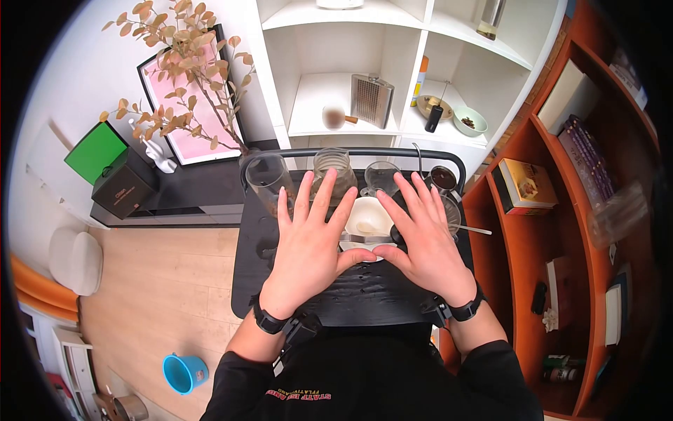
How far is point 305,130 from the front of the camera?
63.5 centimetres

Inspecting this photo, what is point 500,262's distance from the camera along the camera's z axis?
76.0 centimetres

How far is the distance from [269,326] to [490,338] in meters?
0.355

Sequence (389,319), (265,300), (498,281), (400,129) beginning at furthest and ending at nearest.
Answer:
(498,281)
(400,129)
(389,319)
(265,300)

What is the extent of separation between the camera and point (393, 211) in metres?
0.254

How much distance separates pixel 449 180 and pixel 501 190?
1.157 feet

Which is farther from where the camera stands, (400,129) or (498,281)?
(498,281)

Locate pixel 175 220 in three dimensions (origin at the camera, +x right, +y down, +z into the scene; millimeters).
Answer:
(-1132, -3, 1176)

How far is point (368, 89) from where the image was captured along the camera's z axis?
50.7 cm

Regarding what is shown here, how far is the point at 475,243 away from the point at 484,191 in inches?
8.92

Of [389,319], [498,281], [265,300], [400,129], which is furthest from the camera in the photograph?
[498,281]

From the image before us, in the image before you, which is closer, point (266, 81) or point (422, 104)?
point (266, 81)

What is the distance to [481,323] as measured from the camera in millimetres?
254

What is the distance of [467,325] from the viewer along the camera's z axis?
267mm

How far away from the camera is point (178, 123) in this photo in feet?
1.815

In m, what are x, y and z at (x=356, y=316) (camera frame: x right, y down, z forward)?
(0.039, 0.207, 0.435)

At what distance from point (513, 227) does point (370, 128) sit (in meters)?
0.630

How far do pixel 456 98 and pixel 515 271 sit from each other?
2.421 feet

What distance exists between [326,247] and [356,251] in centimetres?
3.7

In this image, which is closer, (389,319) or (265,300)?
(265,300)

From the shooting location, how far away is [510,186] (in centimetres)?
55.6

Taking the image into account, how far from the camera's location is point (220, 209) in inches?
43.59

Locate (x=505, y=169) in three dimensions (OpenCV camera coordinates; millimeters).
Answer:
(584, -181, 574)
